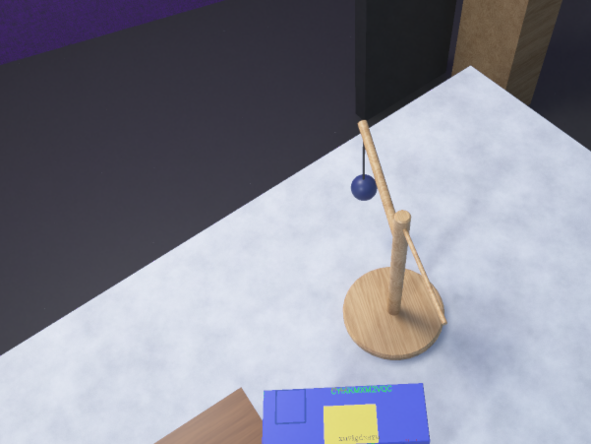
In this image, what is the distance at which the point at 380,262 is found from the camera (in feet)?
3.208

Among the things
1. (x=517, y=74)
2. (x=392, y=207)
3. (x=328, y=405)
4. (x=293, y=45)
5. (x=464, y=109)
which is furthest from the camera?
(x=293, y=45)

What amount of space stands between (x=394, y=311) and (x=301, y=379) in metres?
0.164

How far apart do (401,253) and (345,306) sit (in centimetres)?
18.5

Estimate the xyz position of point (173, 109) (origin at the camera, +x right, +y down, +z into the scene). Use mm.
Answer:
(-461, -425, 2408)

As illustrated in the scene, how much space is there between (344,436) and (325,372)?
0.266m

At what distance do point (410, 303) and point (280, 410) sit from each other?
34.2 cm

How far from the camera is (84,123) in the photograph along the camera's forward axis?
240.2 cm

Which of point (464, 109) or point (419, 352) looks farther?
point (464, 109)

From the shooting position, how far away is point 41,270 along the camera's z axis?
2036mm

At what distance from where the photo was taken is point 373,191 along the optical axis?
91.4 centimetres

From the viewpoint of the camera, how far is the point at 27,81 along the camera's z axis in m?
2.565

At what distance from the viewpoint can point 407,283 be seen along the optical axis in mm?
937

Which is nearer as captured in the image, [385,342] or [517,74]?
[385,342]

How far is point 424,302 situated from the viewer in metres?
0.916

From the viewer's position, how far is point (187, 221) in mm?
2101

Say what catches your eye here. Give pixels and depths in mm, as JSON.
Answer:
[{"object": "ball", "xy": [364, 187], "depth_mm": 909}, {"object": "box", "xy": [346, 422], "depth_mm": 625}]

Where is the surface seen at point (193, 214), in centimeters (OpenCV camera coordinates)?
(-34.0, -2.6, 211.6)
